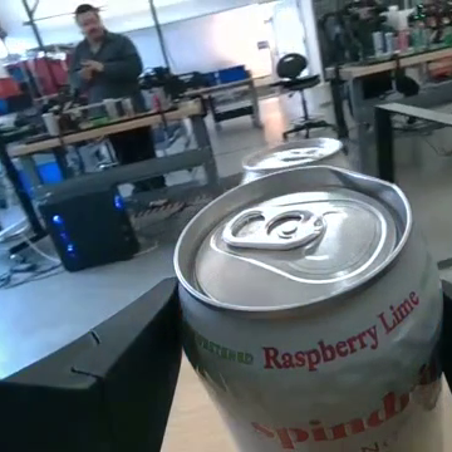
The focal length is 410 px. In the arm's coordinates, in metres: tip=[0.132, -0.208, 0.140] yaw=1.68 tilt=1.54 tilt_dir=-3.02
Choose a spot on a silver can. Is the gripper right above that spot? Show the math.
Silver can: at (305, 313)
Where the gripper would land: (315, 296)
Gap right in the image ≈ -0.001 m
Gap up in the image ≈ -0.029 m
Image right, in the arm's axes = (cos(yaw), sin(yaw)) = (cos(1.68), sin(1.68)) = (-0.109, 0.994)
Image up, in the arm's axes = (-sin(yaw), cos(yaw)) = (-0.994, -0.109)
Move = gap right × image right + gap up × image up = -0.001 × (-0.109, 0.994) + (-0.029) × (-0.994, -0.109) = (0.029, 0.002) m
Goal = tip + move = (0.132, -0.208) + (0.029, 0.002) = (0.161, -0.206) m
Length of the move = √(0.029² + 0.002²) = 0.029 m
Lined up (within 0.02 m)? 0.029 ≥ 0.02, so no
